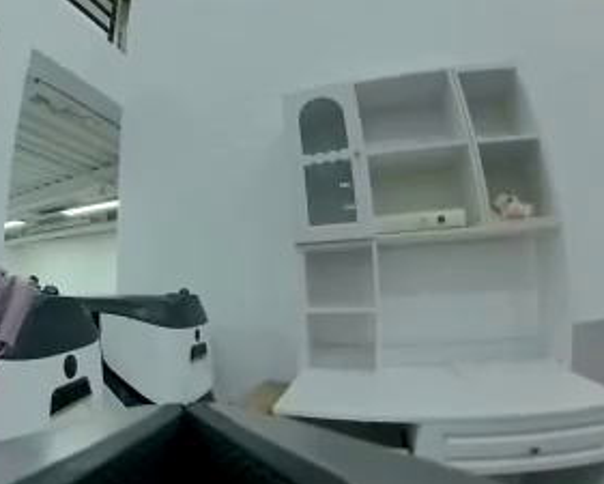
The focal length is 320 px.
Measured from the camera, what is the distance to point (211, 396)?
51.42 inches

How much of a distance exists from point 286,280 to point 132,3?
99.40 inches

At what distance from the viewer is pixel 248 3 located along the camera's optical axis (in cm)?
179.2

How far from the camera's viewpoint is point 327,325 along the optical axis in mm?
1454

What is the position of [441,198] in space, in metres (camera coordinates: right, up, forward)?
(0.598, 0.179, 1.436)

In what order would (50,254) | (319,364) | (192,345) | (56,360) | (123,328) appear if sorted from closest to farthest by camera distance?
(56,360) → (123,328) → (192,345) → (319,364) → (50,254)

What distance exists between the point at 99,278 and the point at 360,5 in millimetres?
4658

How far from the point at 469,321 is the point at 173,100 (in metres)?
1.93

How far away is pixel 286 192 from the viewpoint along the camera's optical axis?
157.9cm

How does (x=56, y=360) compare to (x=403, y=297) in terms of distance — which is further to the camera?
(x=403, y=297)

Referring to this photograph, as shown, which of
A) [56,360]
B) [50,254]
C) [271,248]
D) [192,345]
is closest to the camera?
[56,360]

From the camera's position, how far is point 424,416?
2.636ft

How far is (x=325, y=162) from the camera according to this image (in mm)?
1297

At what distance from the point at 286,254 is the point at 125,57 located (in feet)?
6.22

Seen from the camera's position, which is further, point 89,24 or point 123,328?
point 89,24

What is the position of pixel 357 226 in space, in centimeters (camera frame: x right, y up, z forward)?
(20.4, 5.4, 124.0)

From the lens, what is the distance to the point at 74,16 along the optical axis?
1497 mm

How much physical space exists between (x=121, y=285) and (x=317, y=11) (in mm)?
1959

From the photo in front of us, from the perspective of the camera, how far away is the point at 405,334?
1.40 metres

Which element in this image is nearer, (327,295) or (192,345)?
(192,345)

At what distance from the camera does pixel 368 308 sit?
121.4cm

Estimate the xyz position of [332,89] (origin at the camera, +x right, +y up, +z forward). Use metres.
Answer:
(0.149, 0.625, 1.335)

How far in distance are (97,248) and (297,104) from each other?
14.258 ft
